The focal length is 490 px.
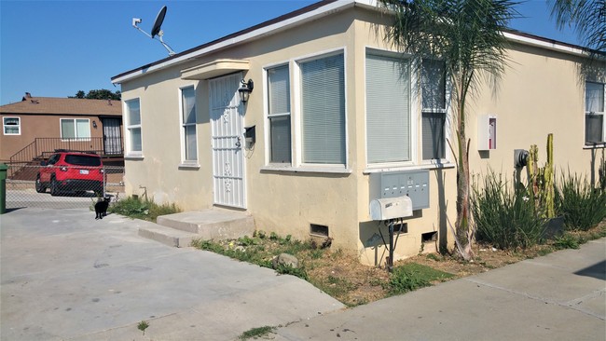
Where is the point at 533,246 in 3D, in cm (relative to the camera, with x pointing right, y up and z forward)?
(377, -124, 807)

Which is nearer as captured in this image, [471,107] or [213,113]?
[471,107]

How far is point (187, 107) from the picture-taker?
10.9 metres

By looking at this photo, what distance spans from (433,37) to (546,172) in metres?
3.66

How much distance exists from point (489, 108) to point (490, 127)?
1.18ft

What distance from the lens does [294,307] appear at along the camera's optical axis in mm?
5336

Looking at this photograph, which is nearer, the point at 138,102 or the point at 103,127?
the point at 138,102

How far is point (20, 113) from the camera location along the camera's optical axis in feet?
88.7

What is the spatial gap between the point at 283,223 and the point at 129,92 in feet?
23.9

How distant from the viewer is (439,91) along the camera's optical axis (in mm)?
8055

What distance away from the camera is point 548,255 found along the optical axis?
7.73 m

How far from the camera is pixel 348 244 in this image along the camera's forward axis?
7.00 meters

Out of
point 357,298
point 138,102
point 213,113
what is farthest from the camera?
point 138,102

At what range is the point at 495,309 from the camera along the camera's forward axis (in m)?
5.36

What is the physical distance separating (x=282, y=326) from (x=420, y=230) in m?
3.48

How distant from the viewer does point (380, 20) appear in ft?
23.2

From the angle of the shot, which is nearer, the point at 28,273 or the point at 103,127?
the point at 28,273

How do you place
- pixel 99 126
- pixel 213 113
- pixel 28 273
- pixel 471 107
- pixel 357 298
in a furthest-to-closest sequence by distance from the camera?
pixel 99 126 > pixel 213 113 > pixel 471 107 > pixel 28 273 > pixel 357 298

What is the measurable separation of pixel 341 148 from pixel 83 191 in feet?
43.7

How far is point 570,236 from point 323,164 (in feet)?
15.6

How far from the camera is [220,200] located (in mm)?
9859

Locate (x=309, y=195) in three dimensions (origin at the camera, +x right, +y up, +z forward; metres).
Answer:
(0.11, -0.38, 7.64)

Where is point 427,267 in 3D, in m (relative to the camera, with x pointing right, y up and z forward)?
(1.75, -1.37, 6.95)
